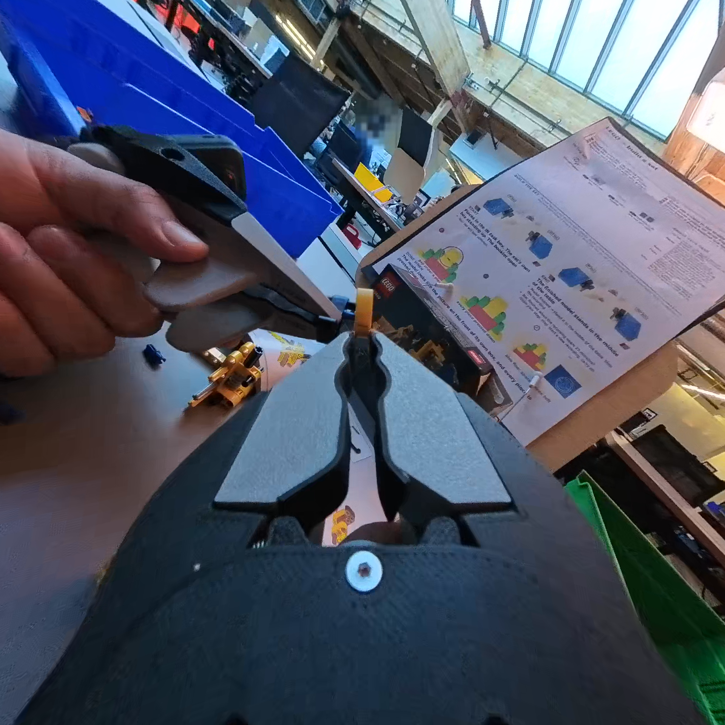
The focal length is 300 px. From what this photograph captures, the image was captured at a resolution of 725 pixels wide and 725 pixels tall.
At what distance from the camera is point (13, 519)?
0.388ft

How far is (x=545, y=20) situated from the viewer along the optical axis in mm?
4881

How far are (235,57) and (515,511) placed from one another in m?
4.570

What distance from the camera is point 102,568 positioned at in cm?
12.5

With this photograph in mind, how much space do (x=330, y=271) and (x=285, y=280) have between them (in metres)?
0.436

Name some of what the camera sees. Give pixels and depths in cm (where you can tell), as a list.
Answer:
- smaller yellow assembly [231,376]: 21.3 cm
- lego box [423,333]: 28.9 cm
- loose blue pin [153,353]: 20.0 cm
- blue bin [157,98]
- propped sheet [569,255]: 37.1 cm

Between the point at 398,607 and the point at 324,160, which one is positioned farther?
the point at 324,160

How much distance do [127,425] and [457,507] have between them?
0.181 meters

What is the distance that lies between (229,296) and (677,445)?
280.4 cm

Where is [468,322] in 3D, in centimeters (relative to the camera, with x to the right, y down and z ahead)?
(12.9, -4.8, 37.0)

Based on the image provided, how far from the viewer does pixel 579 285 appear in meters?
0.360

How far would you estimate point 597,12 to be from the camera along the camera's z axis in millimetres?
4320

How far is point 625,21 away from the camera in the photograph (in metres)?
4.131

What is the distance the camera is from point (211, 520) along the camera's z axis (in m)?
0.061

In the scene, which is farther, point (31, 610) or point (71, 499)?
point (71, 499)

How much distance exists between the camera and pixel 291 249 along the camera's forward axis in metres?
0.456

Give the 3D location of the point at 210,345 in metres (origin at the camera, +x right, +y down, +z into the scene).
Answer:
(-0.074, -0.008, 0.148)

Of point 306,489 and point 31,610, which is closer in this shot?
point 306,489
